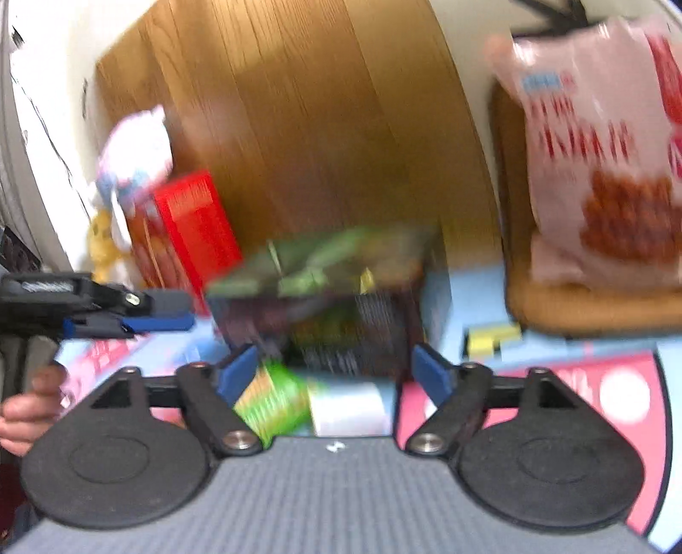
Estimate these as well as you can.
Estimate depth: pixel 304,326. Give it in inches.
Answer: 9.2
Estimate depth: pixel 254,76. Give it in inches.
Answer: 13.3
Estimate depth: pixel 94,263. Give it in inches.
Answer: 19.2
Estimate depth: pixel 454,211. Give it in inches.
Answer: 13.6
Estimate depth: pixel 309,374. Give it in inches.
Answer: 10.2
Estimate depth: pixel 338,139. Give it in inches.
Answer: 13.5
